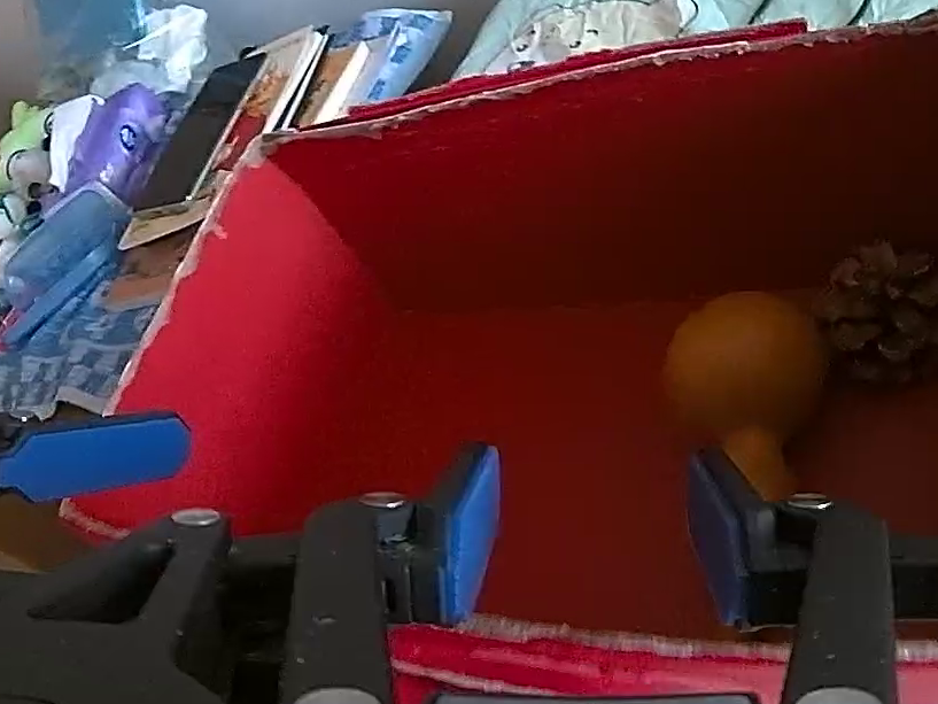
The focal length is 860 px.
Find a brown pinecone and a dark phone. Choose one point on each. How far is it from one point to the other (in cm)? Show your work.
Brown pinecone: pixel (885, 303), depth ~ 29.5 cm
Dark phone: pixel (209, 117), depth ~ 65.9 cm
Difference in the image plane ~ 44.2 cm
Depth difference = 65.9 - 29.5 = 36.4 cm
Total distance = sqrt(difference in the image plane**2 + depth difference**2) = sqrt(44.2**2 + 36.4**2) = 57.3 cm
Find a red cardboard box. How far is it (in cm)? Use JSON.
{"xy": [471, 262], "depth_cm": 39.5}
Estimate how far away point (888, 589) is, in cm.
7.3
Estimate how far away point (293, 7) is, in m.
0.87
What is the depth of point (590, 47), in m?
0.55
